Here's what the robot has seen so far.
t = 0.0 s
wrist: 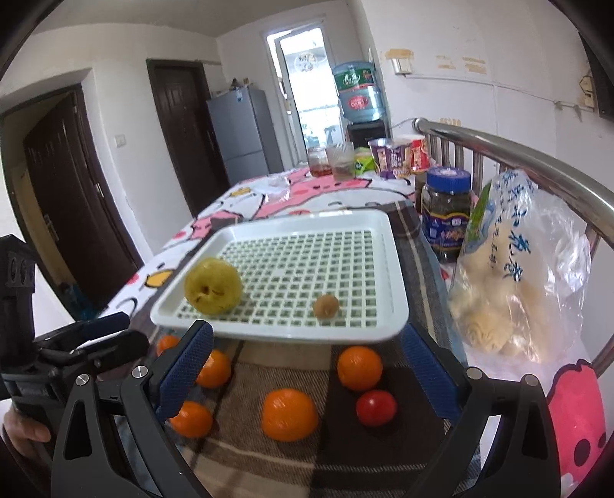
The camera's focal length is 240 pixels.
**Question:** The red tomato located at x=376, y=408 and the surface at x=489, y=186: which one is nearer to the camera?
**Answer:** red tomato located at x=376, y=408

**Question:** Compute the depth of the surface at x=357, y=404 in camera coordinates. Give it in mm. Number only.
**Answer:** 151

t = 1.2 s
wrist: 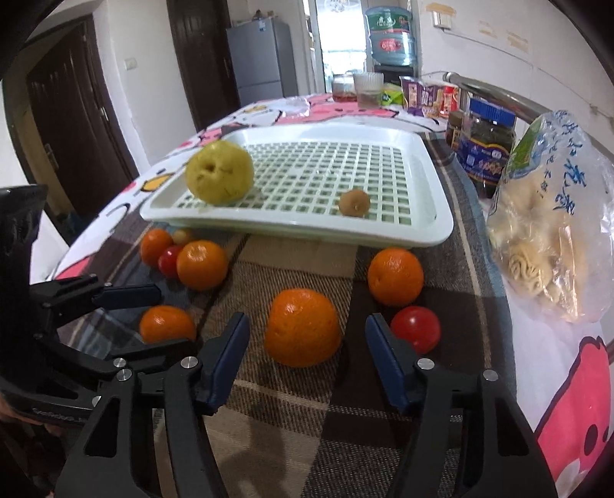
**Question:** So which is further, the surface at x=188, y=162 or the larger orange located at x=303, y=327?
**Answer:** surface at x=188, y=162

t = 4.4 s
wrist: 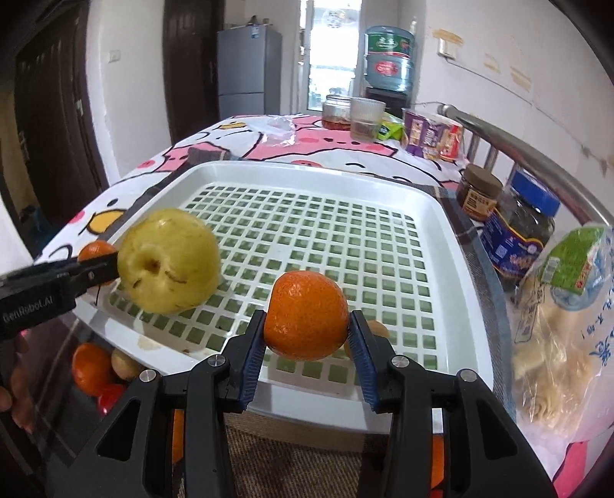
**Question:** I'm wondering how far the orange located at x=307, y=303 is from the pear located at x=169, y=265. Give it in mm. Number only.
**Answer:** 77

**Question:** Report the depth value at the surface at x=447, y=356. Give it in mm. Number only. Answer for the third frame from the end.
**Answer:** 73

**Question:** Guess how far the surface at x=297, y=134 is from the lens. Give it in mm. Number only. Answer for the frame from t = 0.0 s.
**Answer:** 2836

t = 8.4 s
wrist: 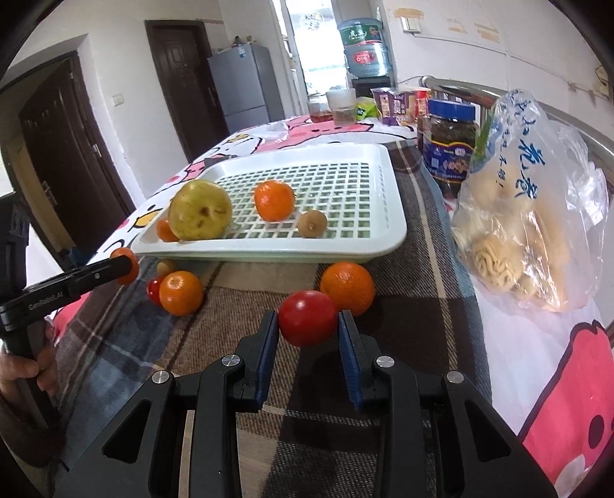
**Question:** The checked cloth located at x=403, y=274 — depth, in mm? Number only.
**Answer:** 180

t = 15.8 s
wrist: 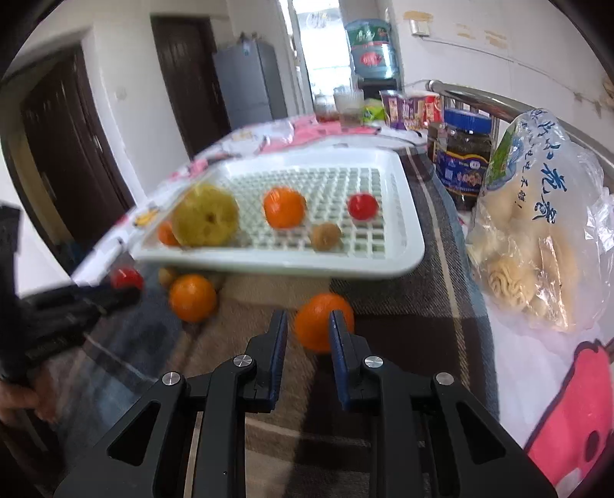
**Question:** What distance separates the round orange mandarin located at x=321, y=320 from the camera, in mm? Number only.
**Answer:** 123

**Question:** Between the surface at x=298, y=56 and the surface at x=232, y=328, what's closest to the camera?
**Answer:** surface at x=232, y=328

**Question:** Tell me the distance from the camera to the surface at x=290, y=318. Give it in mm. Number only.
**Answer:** 177

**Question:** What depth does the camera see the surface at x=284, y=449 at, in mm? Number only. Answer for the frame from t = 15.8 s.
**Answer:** 103

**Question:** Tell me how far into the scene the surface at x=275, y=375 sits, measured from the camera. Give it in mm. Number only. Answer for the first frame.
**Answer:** 206

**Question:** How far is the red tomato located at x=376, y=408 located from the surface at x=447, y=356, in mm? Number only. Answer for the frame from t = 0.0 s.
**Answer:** 97

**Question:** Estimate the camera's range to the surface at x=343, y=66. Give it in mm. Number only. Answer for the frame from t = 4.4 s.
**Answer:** 2142

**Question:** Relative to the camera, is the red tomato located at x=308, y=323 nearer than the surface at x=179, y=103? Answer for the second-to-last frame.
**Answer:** yep

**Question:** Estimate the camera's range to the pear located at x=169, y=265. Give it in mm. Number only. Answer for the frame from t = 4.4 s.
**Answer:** 113

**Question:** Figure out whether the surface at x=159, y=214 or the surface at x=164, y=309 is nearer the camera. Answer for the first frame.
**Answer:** surface at x=164, y=309

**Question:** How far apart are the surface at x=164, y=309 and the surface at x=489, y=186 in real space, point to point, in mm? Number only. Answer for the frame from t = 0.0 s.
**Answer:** 421

